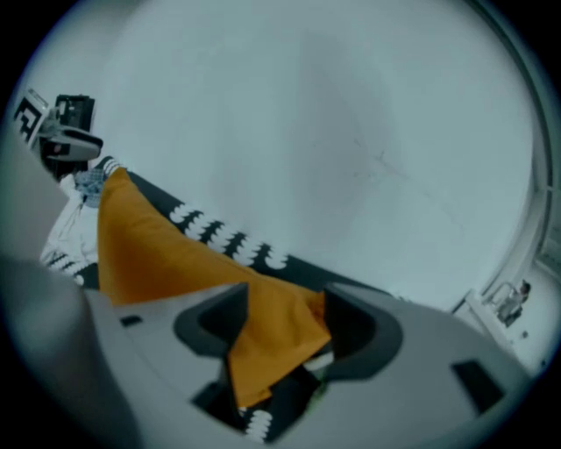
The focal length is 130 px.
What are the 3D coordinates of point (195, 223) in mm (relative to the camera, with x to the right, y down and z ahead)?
(-214, 10, 287)

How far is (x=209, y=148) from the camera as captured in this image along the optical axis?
0.916 feet

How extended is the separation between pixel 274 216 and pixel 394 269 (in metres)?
0.376

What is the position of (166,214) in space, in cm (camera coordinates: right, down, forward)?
(-30.4, -1.2, 27.8)

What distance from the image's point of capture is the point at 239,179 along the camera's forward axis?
293mm

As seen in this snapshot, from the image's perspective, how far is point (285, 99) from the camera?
0.733ft

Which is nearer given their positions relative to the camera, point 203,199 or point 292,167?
point 292,167

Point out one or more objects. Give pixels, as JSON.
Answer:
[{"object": "cushion", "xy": [158, 249]}]

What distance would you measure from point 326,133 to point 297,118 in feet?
0.221

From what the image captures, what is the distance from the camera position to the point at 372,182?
0.822ft

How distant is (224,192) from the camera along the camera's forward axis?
0.309m

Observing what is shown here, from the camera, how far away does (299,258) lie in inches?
13.09

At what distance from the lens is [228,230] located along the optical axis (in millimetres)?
310

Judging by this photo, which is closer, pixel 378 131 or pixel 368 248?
pixel 378 131

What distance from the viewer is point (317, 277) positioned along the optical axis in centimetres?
29.7

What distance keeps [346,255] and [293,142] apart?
29.5 cm

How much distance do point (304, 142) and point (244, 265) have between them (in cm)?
29.0
